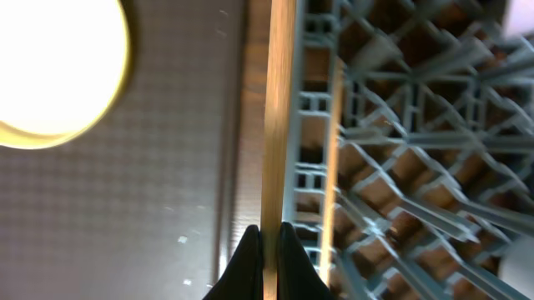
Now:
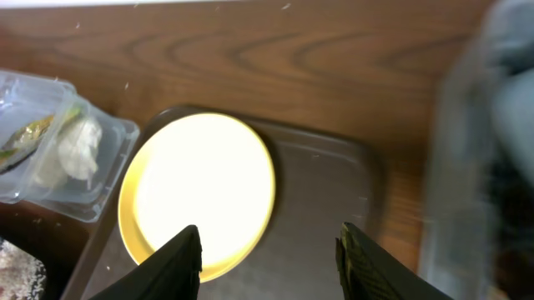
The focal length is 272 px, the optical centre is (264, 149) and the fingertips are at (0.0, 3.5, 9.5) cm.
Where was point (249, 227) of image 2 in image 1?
[101, 91]
